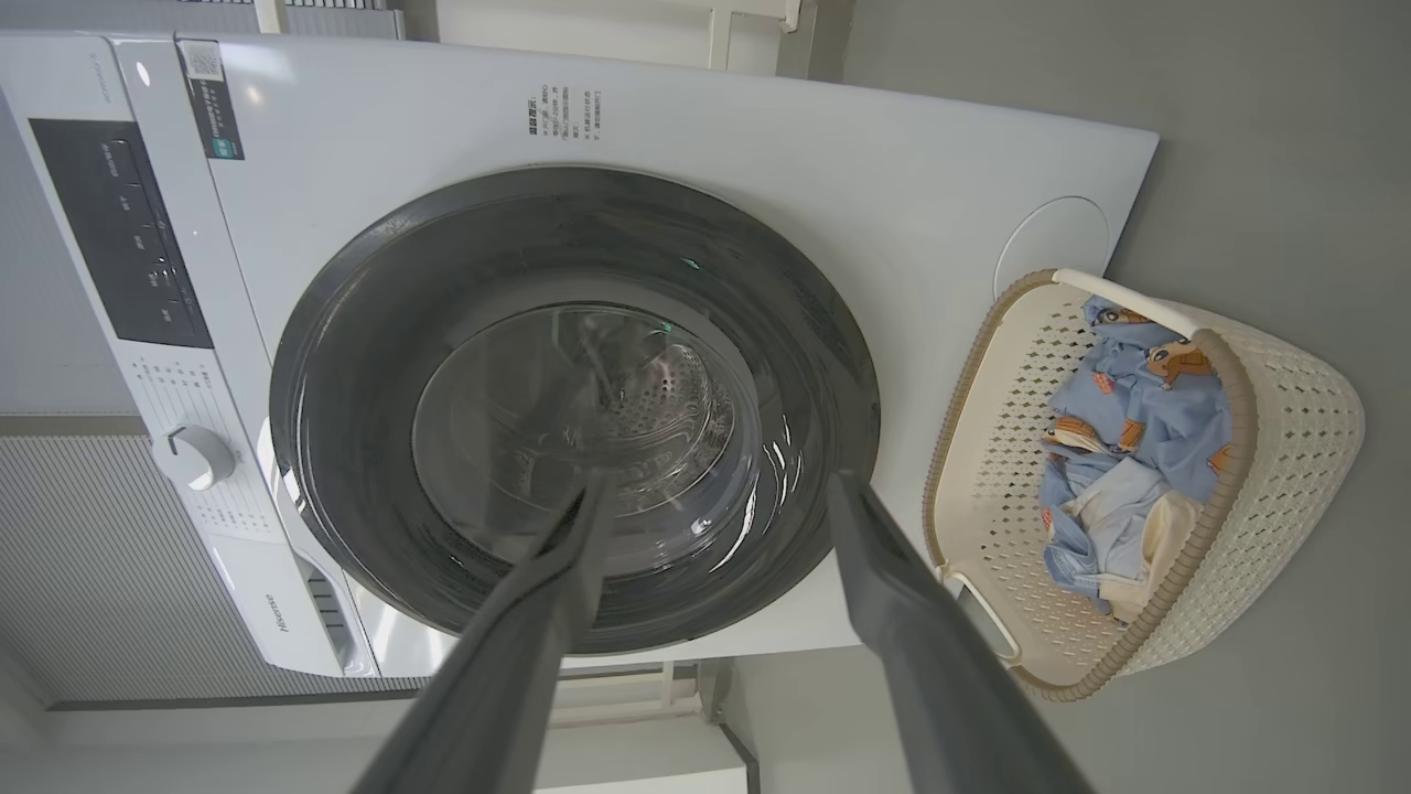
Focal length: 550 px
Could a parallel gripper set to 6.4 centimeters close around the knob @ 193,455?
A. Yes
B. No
A. Yes
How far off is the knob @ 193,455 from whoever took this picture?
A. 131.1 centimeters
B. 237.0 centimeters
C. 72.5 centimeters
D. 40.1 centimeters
D. 40.1 centimeters
